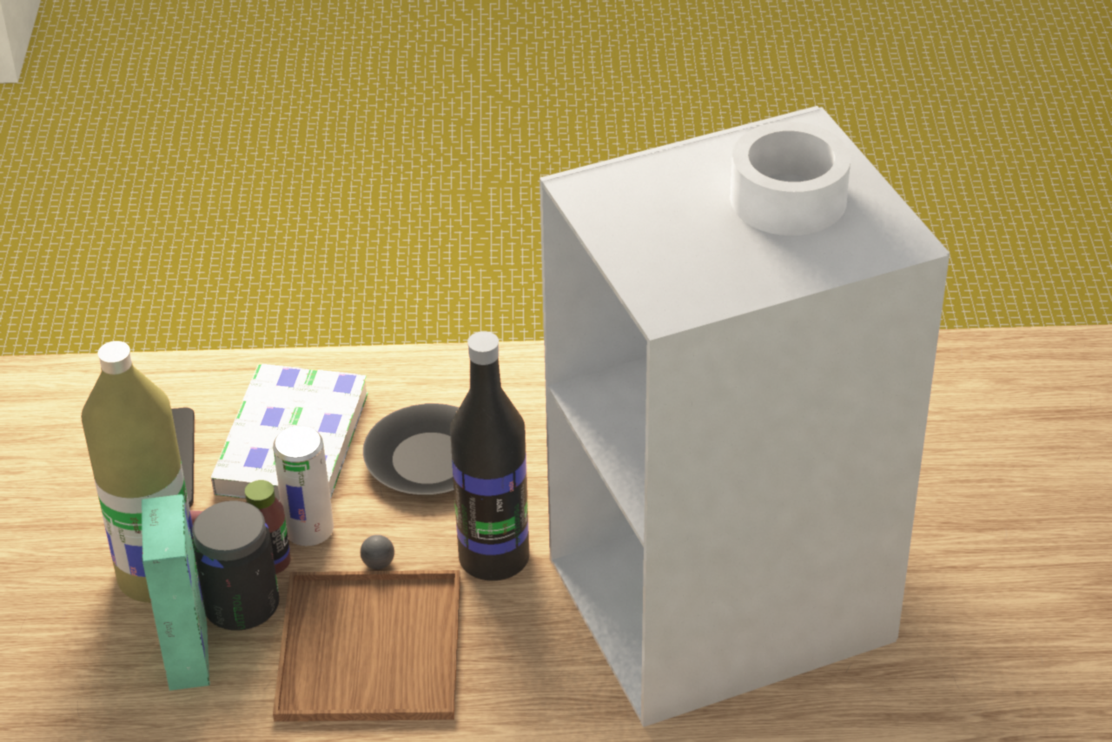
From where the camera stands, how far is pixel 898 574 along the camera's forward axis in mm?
2148

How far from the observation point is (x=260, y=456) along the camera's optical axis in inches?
94.36

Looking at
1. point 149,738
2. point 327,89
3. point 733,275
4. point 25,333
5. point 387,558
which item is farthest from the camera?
point 327,89

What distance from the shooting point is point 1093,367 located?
2.524 metres

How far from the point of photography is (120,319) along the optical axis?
3764 millimetres

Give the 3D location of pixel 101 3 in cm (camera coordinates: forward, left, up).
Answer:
(452.0, 94.4, 76.3)

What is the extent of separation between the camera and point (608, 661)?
2200 millimetres

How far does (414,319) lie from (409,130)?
556mm

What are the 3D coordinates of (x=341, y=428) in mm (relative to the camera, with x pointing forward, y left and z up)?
(2428, 239, -64)

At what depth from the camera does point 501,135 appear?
415.0 cm

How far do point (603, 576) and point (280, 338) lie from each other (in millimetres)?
1551

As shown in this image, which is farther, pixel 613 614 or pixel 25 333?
pixel 25 333

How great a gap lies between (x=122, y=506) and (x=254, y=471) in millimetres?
227

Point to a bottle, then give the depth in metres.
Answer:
[129,458], 2.135 metres

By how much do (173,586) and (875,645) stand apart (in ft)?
2.313

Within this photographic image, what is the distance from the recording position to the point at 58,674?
7.230 ft

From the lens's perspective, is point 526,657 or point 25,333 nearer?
point 526,657

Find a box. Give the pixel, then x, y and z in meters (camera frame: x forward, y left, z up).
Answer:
(175,592), at (2.093, 0.366, -0.212)

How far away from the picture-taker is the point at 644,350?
2.159 metres
